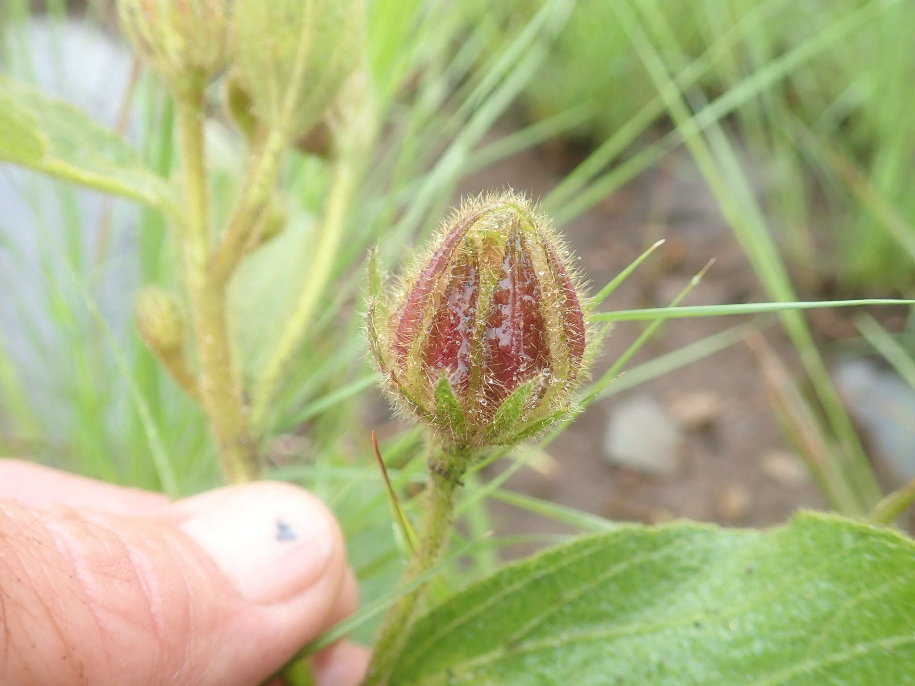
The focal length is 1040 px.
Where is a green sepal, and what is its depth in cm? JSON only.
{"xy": [448, 409], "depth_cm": 9.2}
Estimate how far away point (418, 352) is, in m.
0.094
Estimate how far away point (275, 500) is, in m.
0.121
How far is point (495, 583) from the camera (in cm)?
11.0
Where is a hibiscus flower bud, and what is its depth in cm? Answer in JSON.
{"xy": [485, 329], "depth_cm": 9.2}
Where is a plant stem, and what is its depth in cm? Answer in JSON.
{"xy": [211, 303], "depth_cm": 12.1}
